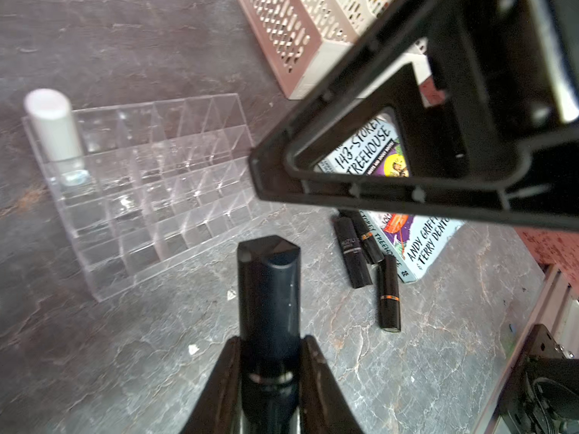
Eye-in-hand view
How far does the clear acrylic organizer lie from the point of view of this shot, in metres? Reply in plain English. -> That's 0.235 metres.
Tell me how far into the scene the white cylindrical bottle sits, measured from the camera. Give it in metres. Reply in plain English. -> Around 0.130 metres.
